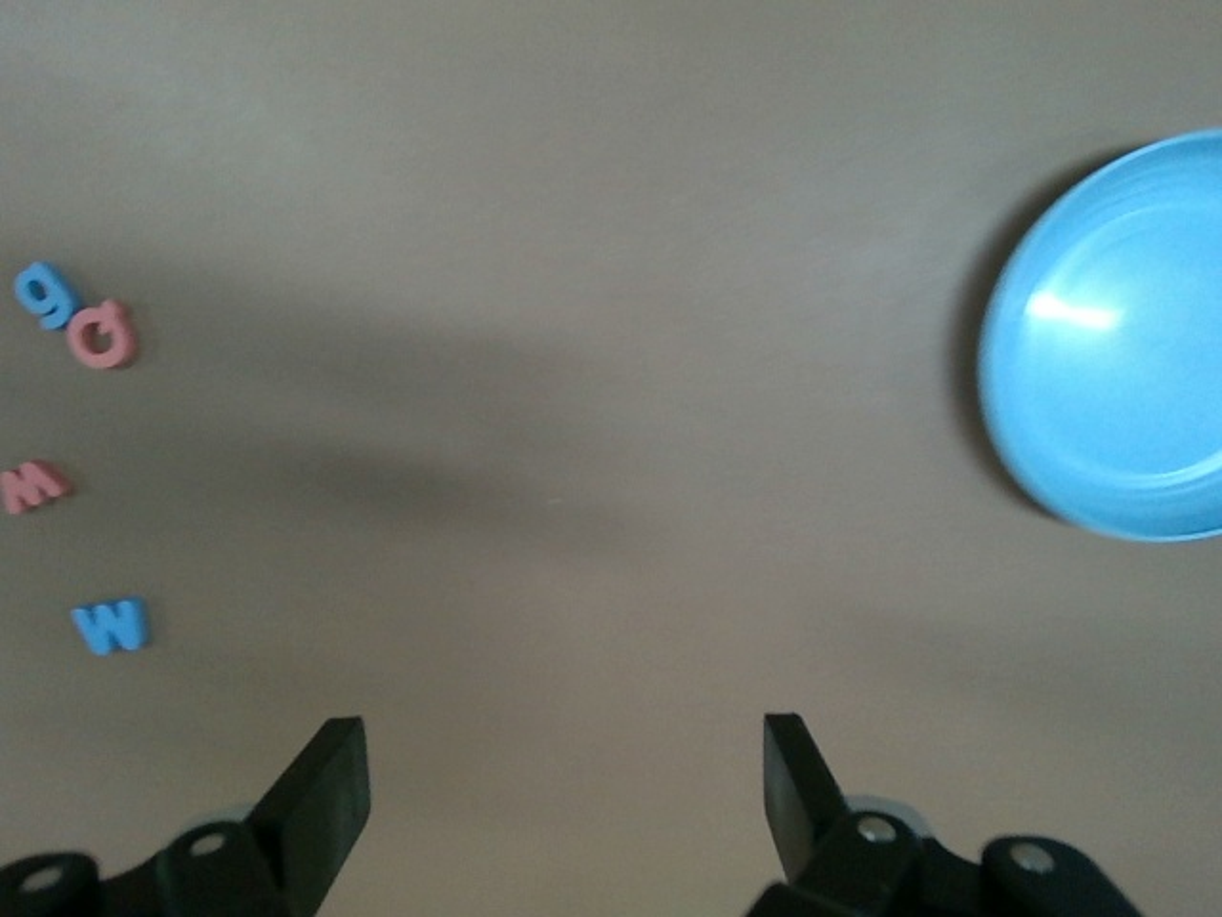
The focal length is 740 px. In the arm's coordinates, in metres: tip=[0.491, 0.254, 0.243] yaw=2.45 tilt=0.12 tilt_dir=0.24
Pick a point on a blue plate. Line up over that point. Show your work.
Blue plate: pixel (1100, 342)
Spot straight below the gripper: (623, 474)
Error right in the picture ≈ 0.245 m
Error up in the picture ≈ 0.071 m
Picture right, in the arm's axes = (cos(yaw), sin(yaw)) = (cos(2.45), sin(2.45)) = (-0.770, 0.638)
Picture up, in the arm's axes = (-sin(yaw), cos(yaw)) = (-0.638, -0.770)
Move = error right · picture right + error up · picture up = 0.245 · (-0.770, 0.638) + 0.071 · (-0.638, -0.770) = (-0.234, 0.102) m
Goal = tip + move = (0.491, 0.254) + (-0.234, 0.102) = (0.257, 0.356) m
Distance to move = √((-0.234)² + 0.102²) = 0.255 m
Lined up already (within 0.02 m)? 0.255 ≥ 0.02, so no
